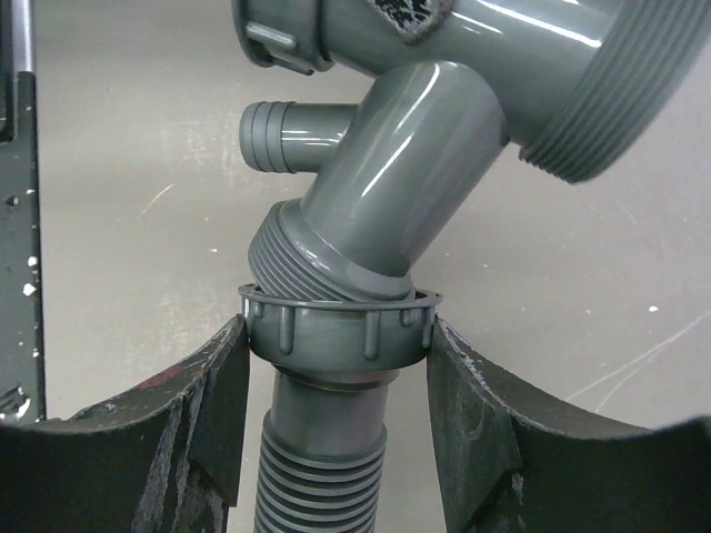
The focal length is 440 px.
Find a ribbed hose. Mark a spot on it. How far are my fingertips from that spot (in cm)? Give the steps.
Where the fingertips would meet: pixel (344, 329), depth ≈ 14.9 cm
Ribbed hose: pixel (307, 493), depth ≈ 13.3 cm
Ahead = object depth − fingertip depth = 13.3 − 14.9 = -1.6 cm
Right of the fingertips ≈ -1.1 cm
Down from the fingertips ≈ 4.9 cm
Distance = √(ahead² + right² + down²) = √((-1.6)² + (-1.1)² + 4.9²) = 5.3 cm
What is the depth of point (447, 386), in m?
0.113
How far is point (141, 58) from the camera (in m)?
0.294
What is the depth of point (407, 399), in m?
0.276
